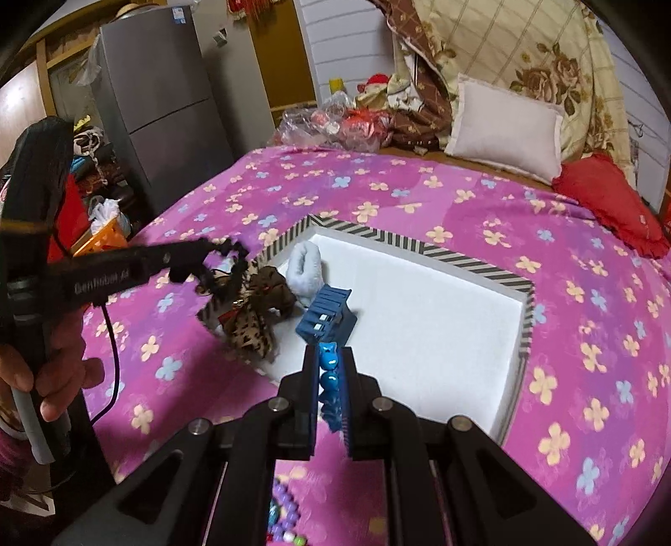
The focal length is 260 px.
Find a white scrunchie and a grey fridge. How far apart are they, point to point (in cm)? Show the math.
White scrunchie: pixel (305, 269), depth ≈ 27.9 cm
Grey fridge: pixel (159, 105), depth ≈ 83.8 cm
Difference across the image ≈ 118.5 cm
Depth difference = 83.8 - 27.9 = 55.9 cm
Total distance = √(difference across the image² + depth difference²) = √(118.5² + 55.9²) = 131.0 cm
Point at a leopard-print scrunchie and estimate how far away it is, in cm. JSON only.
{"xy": [256, 311], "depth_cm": 26.0}
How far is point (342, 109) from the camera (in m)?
0.821
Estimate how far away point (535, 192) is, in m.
0.390
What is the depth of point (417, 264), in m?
0.317
